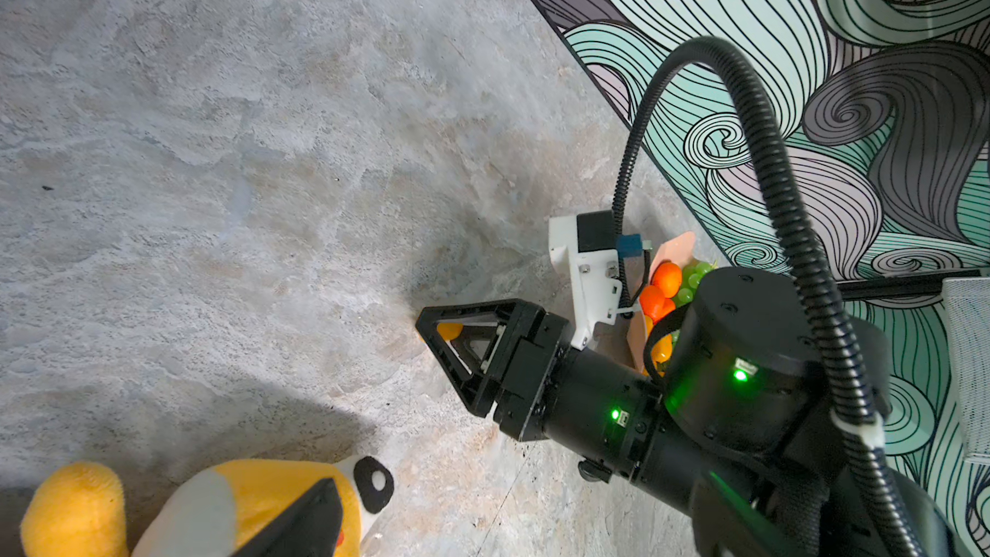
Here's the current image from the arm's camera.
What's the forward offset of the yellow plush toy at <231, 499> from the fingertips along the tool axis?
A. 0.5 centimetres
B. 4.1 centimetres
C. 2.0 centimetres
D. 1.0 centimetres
B. 4.1 centimetres
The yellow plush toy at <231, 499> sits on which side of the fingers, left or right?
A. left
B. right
A. left
